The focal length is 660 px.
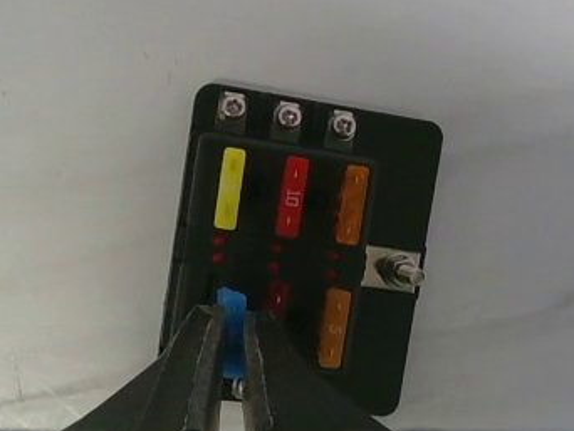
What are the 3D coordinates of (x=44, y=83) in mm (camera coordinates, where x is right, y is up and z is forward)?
(-64, 35, 172)

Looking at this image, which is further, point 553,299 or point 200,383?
point 553,299

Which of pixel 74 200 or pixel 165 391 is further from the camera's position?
pixel 74 200

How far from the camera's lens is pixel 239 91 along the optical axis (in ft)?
0.58

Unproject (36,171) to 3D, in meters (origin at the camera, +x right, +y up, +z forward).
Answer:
(-0.067, 0.012, 0.173)

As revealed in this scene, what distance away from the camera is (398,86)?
191 mm

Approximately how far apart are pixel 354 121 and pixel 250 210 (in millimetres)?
40

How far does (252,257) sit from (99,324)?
1.87 inches

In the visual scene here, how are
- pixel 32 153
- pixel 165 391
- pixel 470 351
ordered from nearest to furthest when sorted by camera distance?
pixel 165 391 < pixel 32 153 < pixel 470 351

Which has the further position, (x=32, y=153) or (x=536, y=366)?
(x=536, y=366)

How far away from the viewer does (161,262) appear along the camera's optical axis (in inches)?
7.08

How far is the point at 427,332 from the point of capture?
19.6 cm

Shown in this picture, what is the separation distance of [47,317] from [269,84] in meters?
0.09

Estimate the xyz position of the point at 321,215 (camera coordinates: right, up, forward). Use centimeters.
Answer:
(0.9, 0.0, 17.2)

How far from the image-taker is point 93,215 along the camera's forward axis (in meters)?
0.18

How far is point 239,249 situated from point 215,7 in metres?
0.07

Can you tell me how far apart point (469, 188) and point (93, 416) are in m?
0.14

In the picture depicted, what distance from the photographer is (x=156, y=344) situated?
0.592 feet

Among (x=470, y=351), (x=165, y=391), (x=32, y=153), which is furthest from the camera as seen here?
(x=470, y=351)

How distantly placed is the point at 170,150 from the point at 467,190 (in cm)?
8.7

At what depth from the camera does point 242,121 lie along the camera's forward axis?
0.574 feet

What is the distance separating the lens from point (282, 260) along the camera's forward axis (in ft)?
0.56

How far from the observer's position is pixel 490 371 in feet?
0.66
